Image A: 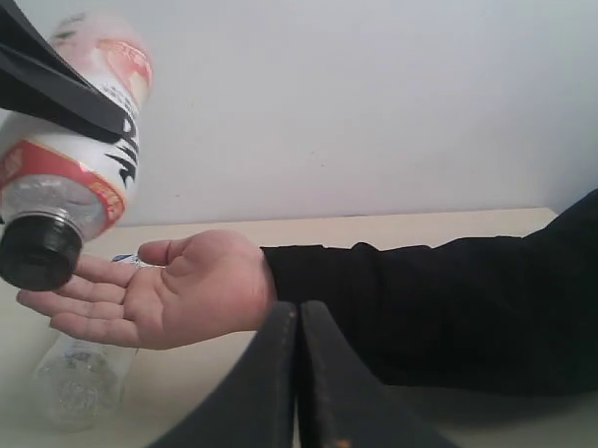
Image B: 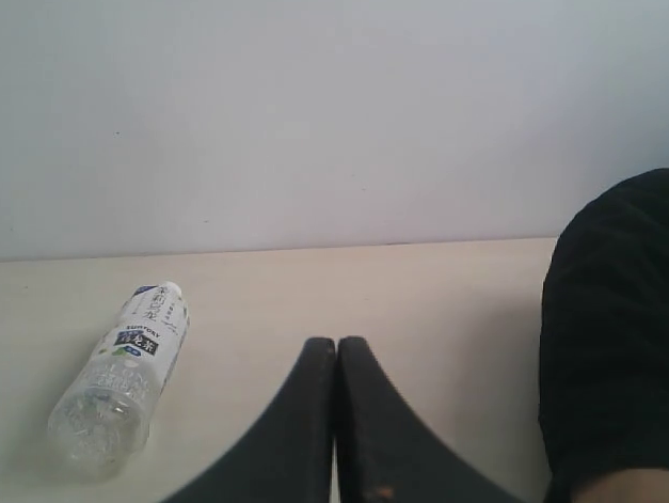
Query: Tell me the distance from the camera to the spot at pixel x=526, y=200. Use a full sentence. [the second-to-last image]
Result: The estimated depth of the spot at pixel x=526, y=200 from the camera is 70.6 cm.
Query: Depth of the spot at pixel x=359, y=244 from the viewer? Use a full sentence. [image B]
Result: The spot at pixel x=359, y=244 is at a depth of 69.9 cm.
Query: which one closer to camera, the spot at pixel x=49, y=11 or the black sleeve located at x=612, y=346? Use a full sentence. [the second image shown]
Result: Of the spot at pixel x=49, y=11 and the black sleeve located at x=612, y=346, the one in front from the camera's view is the black sleeve located at x=612, y=346.
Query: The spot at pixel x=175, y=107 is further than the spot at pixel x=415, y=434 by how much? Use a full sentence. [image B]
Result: Behind the spot at pixel x=415, y=434, at a greater camera distance, sits the spot at pixel x=175, y=107, by 50.5 cm.
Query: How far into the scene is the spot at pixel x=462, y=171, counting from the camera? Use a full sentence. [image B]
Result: The depth of the spot at pixel x=462, y=171 is 64.7 cm.
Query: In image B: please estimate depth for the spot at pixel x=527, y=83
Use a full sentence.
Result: The camera sees the spot at pixel x=527, y=83 at a depth of 58.9 cm.
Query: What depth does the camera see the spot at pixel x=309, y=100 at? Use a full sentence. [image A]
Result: The z-distance from the camera to the spot at pixel x=309, y=100 is 59.9 cm.
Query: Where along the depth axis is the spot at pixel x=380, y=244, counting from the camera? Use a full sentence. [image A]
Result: As far as I can tell, the spot at pixel x=380, y=244 is 62.8 cm from the camera.
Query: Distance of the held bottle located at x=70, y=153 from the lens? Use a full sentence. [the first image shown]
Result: The held bottle located at x=70, y=153 appears at a camera distance of 18.5 cm.
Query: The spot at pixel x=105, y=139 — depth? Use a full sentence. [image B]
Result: In camera coordinates, the spot at pixel x=105, y=139 has a depth of 60.2 cm.
